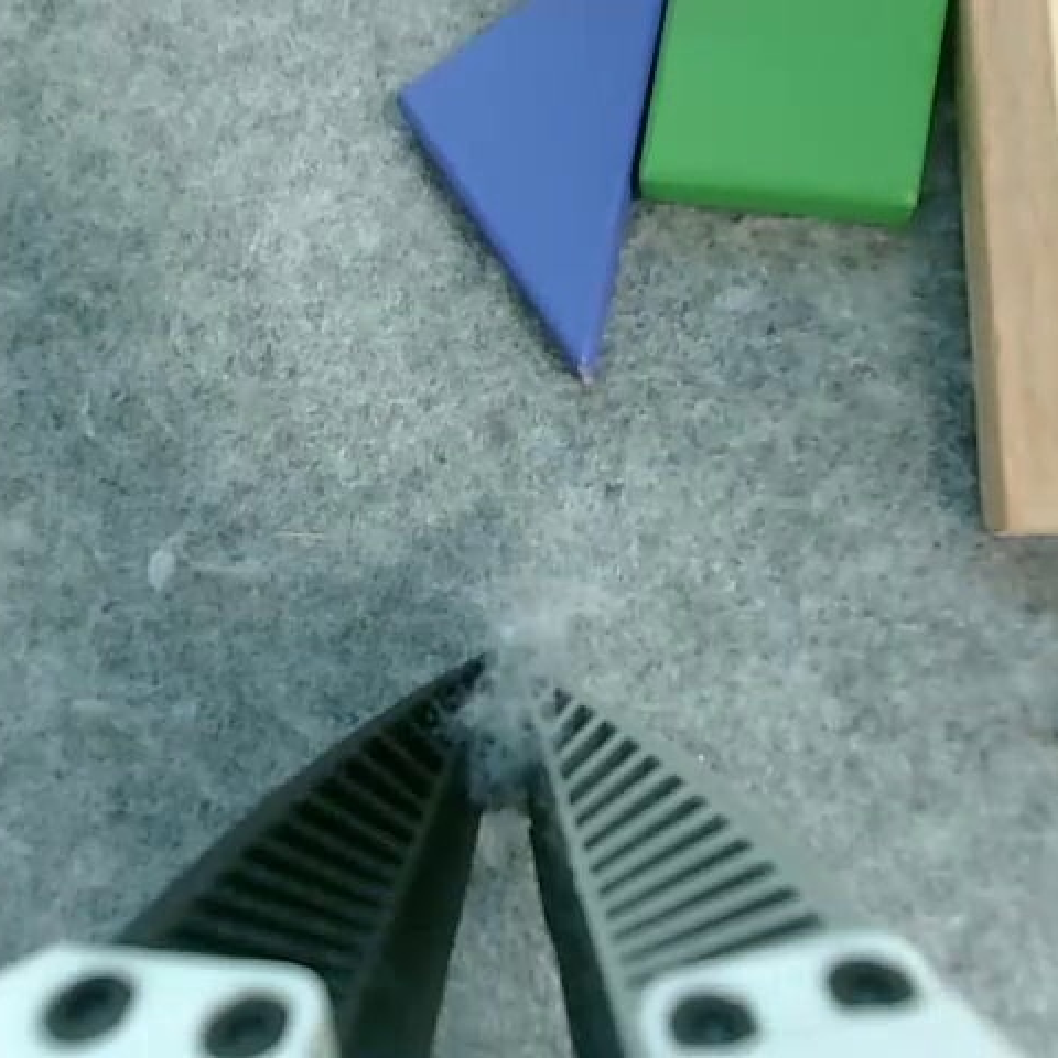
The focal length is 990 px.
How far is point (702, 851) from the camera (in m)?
0.09
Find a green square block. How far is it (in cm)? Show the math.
Pixel: (792, 104)
Endpoints: (652, 85), (931, 114)
Apparent span = sqrt((931 - 652)^2 + (114 - 85)^2) = 281 px
True span: about 3.5 cm
Distance = focal length * true span / apparent span = 990 * 3.5 / 281 = 12.3 cm
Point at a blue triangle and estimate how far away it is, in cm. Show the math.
Pixel: (527, 120)
Endpoints: (429, 156), (632, 190)
Apparent span = sqrt((632 - 429)^2 + (190 - 156)^2) = 206 px
True span: about 2.8 cm
Distance = focal length * true span / apparent span = 990 * 2.8 / 206 = 13.5 cm
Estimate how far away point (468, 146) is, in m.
0.14
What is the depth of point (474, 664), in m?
0.13
